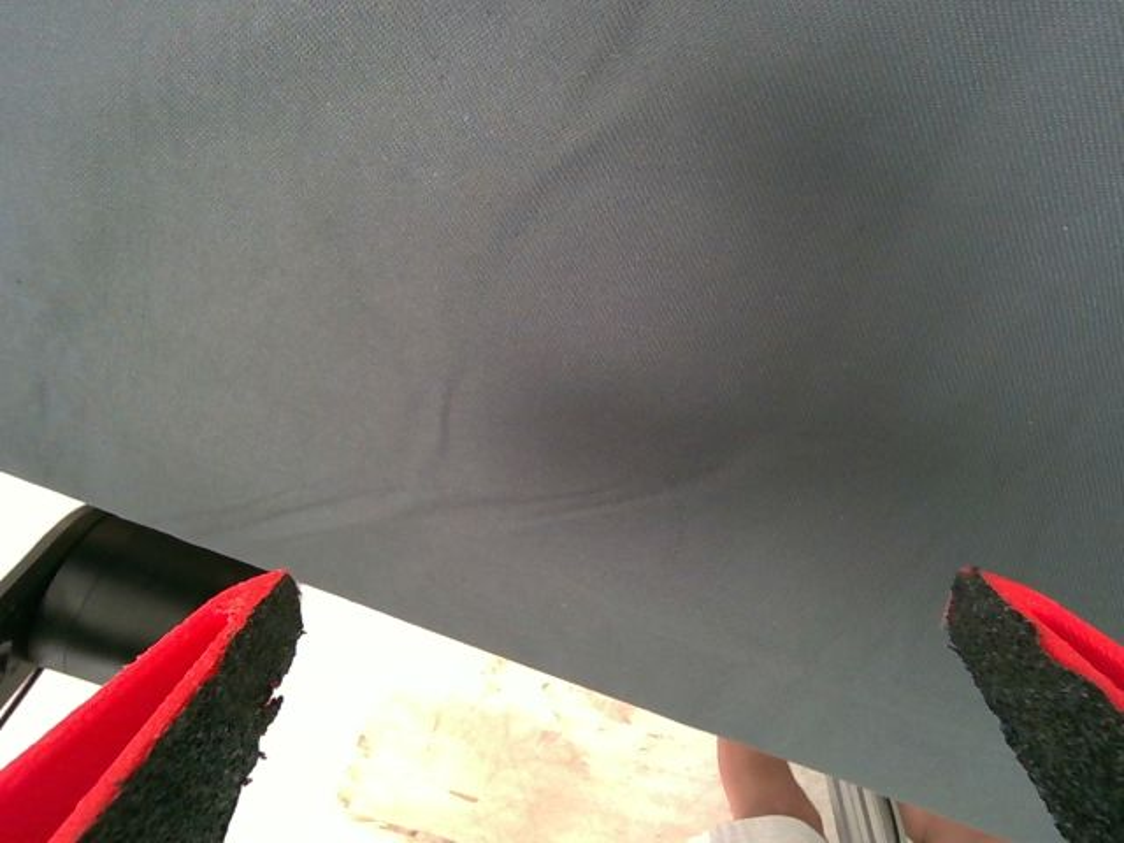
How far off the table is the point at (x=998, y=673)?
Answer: 10.0 centimeters
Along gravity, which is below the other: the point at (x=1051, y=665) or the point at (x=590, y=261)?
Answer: the point at (x=590, y=261)
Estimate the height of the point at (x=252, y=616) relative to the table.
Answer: 10.8 centimeters
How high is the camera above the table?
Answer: 16.0 centimeters
